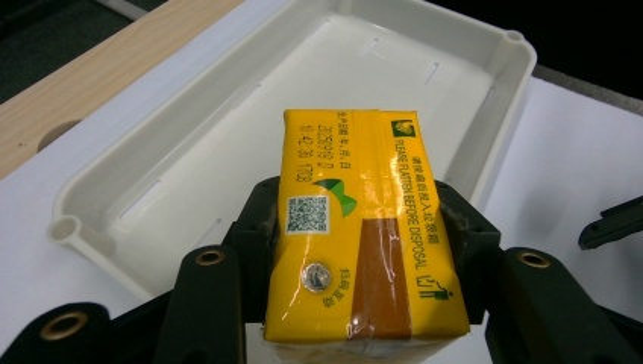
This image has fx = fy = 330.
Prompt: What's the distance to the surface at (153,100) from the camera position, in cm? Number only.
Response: 27.3

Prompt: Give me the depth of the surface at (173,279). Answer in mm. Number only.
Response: 197

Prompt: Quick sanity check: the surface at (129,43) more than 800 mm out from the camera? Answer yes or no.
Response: No.

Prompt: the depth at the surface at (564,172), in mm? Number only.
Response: 250

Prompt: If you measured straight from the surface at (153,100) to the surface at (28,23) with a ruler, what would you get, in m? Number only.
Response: 1.782

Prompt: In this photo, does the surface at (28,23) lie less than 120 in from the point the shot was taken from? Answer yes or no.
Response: Yes.

